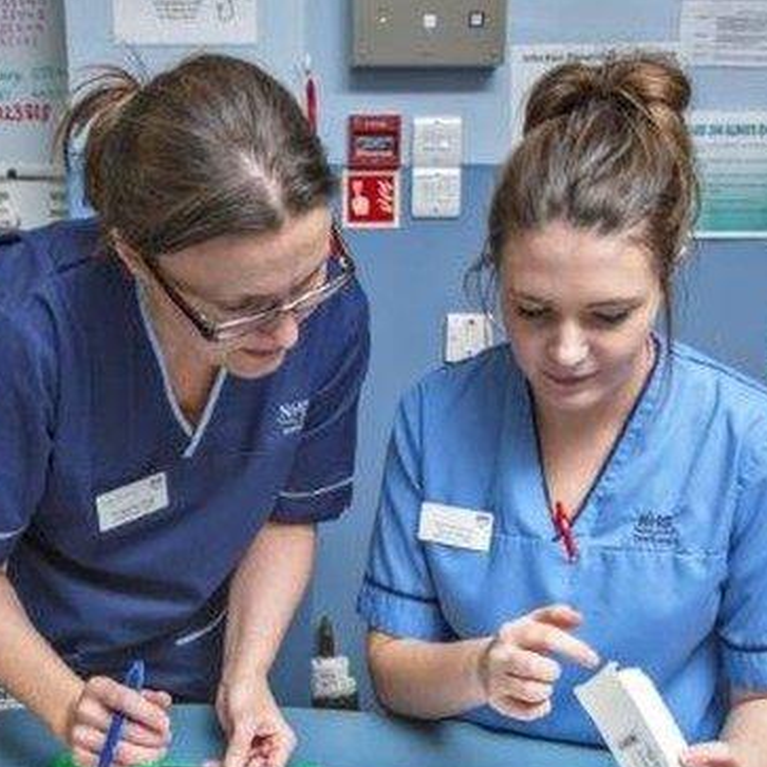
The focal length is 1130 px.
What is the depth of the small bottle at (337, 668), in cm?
211.5
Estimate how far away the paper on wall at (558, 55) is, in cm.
208.0
